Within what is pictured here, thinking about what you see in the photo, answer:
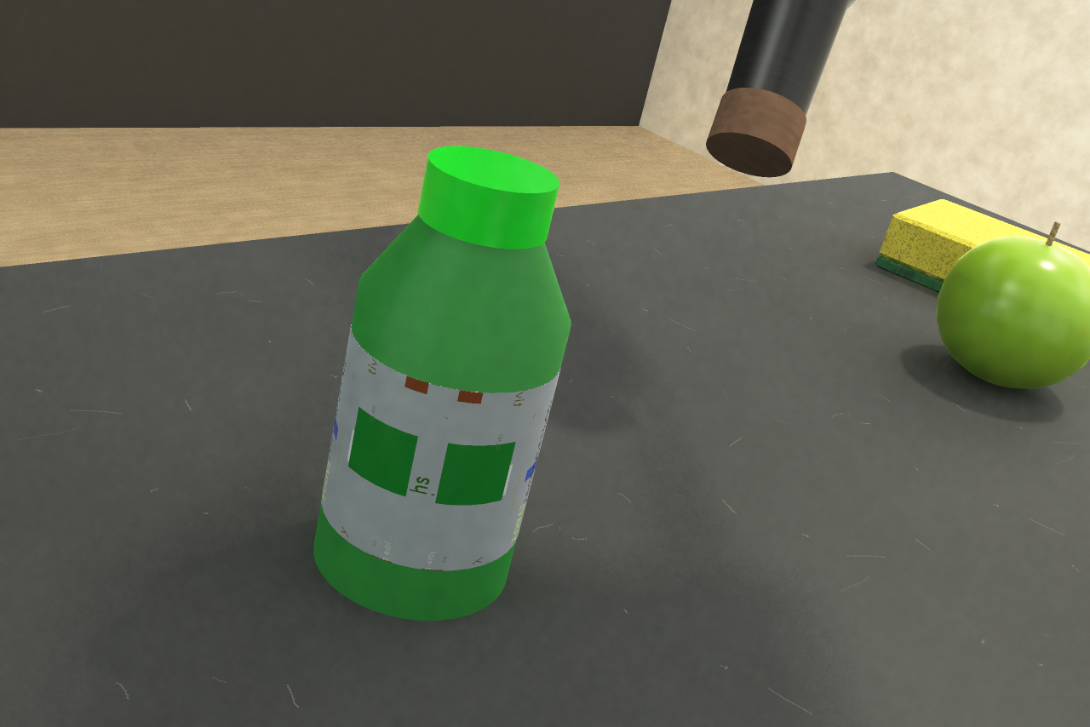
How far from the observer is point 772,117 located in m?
0.39

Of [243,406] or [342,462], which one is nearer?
[342,462]

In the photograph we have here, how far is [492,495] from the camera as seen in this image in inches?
11.06

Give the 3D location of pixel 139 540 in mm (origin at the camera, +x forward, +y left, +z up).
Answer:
(294, 99, -43)

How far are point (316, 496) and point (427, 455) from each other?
0.07 m

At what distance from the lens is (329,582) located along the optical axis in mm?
295

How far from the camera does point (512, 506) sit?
0.29 metres

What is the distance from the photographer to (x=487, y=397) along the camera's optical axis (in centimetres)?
26.6

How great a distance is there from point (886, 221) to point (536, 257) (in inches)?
20.19

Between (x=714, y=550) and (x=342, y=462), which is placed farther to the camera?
(x=714, y=550)

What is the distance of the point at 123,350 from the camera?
378mm

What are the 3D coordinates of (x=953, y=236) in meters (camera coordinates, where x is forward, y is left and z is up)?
(0.616, -0.209, 0.065)

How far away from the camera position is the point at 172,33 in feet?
9.13

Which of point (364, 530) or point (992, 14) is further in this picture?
point (992, 14)

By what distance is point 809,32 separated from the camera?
40.2 cm

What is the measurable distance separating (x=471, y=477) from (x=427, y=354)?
3.3cm

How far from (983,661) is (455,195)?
0.642 ft

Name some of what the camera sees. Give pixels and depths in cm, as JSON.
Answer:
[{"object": "bottle", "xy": [445, 393], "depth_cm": 26.4}]
